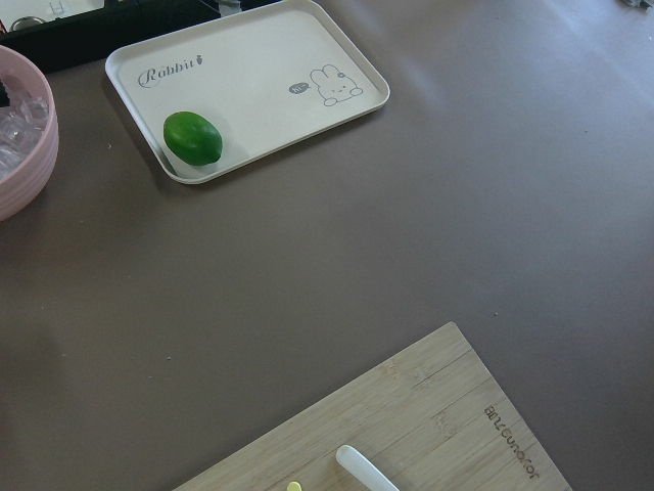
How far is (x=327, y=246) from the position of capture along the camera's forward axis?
1.685ft

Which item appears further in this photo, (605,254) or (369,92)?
(369,92)

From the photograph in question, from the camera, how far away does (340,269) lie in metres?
0.502

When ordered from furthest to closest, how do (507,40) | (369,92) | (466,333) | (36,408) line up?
(507,40) > (369,92) > (466,333) > (36,408)

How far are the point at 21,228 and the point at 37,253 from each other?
3.4cm

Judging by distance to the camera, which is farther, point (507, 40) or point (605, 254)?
point (507, 40)

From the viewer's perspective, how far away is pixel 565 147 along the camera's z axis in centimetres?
63.1

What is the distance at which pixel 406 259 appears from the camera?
1.702 ft

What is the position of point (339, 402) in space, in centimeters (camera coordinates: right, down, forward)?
(1.1, 13.8, 42.5)

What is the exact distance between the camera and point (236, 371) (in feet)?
1.438

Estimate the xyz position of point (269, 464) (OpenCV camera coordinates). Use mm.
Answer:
(-48, 179, 393)

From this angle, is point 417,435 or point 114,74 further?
point 114,74

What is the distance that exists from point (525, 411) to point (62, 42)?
65.6 cm

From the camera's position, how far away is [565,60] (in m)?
0.718

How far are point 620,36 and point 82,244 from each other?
849mm

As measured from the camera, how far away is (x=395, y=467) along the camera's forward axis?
40.6cm

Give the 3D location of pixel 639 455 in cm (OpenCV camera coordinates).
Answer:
(29.8, 19.8, 45.1)

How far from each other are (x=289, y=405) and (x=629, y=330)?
37.5 cm

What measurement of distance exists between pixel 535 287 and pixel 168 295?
39.0 centimetres

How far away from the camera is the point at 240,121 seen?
57.4 cm

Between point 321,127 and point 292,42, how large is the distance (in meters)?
0.157

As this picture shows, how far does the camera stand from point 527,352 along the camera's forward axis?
19.14 inches

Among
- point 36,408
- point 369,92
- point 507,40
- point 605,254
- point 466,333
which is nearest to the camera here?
point 36,408
